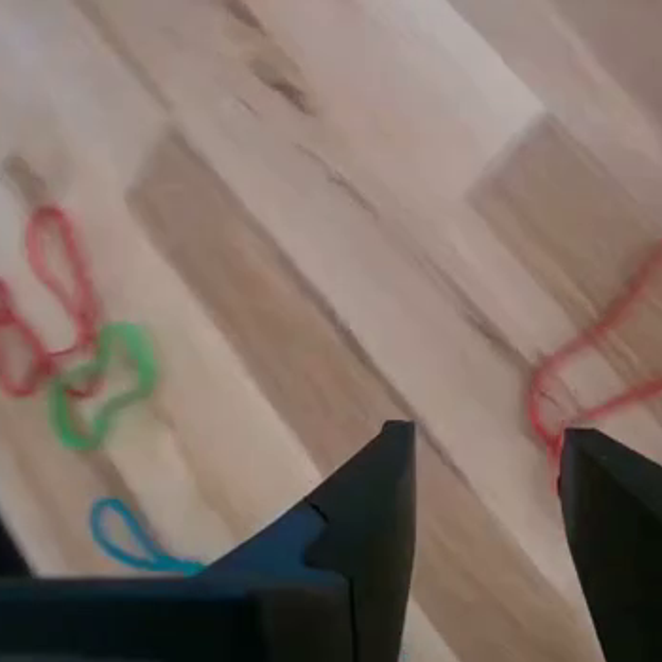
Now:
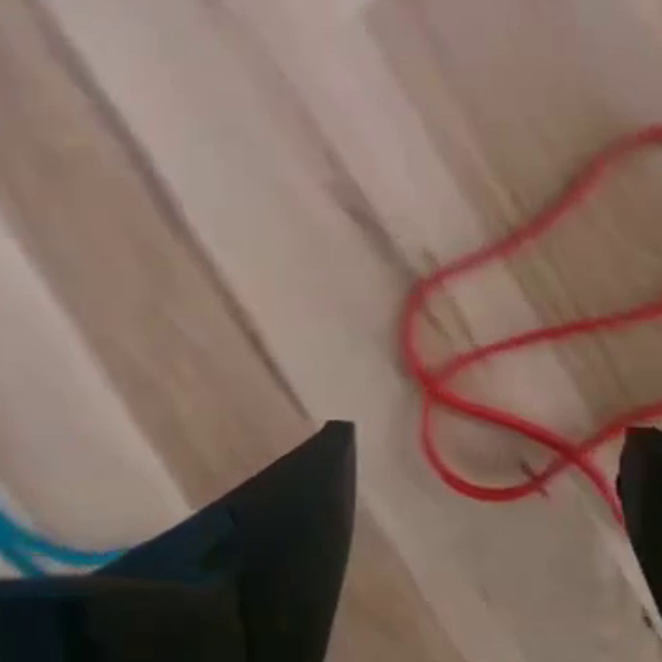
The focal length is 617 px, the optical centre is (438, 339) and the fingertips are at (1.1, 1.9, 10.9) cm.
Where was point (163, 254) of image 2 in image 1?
[350, 374]
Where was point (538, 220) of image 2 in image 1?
[611, 313]
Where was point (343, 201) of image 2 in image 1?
[475, 325]
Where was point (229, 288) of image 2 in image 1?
[398, 392]
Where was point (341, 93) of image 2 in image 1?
[462, 253]
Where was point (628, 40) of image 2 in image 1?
[652, 181]
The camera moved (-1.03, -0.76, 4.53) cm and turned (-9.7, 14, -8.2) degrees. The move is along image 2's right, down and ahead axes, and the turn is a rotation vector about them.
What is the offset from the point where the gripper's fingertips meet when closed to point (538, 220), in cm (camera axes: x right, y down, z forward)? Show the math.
Match in image 1: (611, 313)
Lens distortion: small
With the camera's turn undone = (611, 313) rotated by (9.7, -14, 8.2) degrees = (467, 224)
Shift in x = 467 − 538 = -71 px
Pixels from centre = 467 − 438 = 29 px
Depth = (focal length × move right − pixels from centre × move ahead) ÷ shift = (617 × (-1.03) − 29 × 4.53) ÷ (-71) = (-635.51 − 131.37) ÷ (-71) = -766.88 ÷ (-71) = 10.8 cm
Right of the camera = (x − centre x) × depth ÷ focal length = (538 − 438) × 10.8 ÷ 617 = 1.8 cm
Down from the camera = (y − centre y) × depth ÷ focal length = (220 − 339) × 10.8 ÷ 617 = -2.1 cm
From the fingertips = (right, down, depth) − fingertips = (1.8, -2.1, 10.8) − (1.1, 1.9, 10.9) = (0.7, -4.0, -0.1) cm
Between the fingers? no
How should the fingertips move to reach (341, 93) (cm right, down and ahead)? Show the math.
Match in image 1: (462, 253)
Lens distortion: small
With the camera's turn undone = (462, 253) rotated by (9.7, -14, 8.2) degrees = (328, 133)
Shift in y = 133 − 93 = 40 px
Pixels from centre = 133 − 339 = -206 px
Depth = (focal length × move down − pixels from centre × move ahead) ÷ shift = (617 × (-0.76) − (-206) × 4.53) ÷ 40 = (-468.92 − (-933.18)) ÷ 40 = 464.26 ÷ 40 = 11.6 cm
Right of the camera = (x − centre x) × depth ÷ focal length = (341 − 438) × 11.6 ÷ 617 = -1.8 cm
Down from the camera = (y − centre y) × depth ÷ focal length = (93 − 339) × 11.6 ÷ 617 = -4.6 cm
From the fingertips = (right, down, depth) − fingertips = (-1.8, -4.6, 11.6) − (1.1, 1.9, 10.9) = (-2.9, -6.5, 0.7) cm
Between the fingers? no
